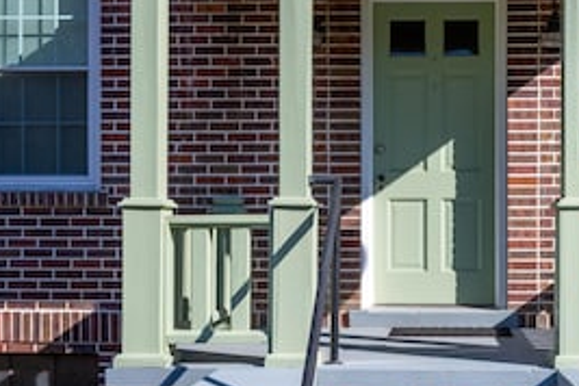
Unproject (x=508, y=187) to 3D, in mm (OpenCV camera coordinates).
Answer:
(1459, -40, 6611)

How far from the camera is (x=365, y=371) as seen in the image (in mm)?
4792

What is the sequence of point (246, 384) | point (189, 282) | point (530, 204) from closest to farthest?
1. point (246, 384)
2. point (189, 282)
3. point (530, 204)

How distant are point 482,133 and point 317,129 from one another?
1.13 m

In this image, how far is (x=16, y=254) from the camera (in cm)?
706

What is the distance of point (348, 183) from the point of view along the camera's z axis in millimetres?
6829

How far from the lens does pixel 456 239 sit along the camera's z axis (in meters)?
6.84

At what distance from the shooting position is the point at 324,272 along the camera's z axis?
431 cm

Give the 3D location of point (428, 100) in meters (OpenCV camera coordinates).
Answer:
(0.96, -0.64, 6.92)

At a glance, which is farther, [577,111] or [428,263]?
[428,263]

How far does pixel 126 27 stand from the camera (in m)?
7.01

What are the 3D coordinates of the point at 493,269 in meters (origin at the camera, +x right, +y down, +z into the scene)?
(1.39, 0.52, 6.77)

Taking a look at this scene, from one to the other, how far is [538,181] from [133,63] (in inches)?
114

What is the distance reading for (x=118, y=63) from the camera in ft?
23.0

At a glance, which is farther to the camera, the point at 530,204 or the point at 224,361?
the point at 530,204

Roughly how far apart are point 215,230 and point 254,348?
692mm

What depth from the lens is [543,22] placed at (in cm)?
663

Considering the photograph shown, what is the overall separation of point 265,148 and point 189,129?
0.53m

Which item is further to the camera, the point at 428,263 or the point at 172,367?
the point at 428,263

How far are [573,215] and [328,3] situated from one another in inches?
111

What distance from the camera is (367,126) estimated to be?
6.88m

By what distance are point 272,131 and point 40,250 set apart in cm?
174

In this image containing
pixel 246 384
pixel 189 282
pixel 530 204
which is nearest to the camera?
pixel 246 384
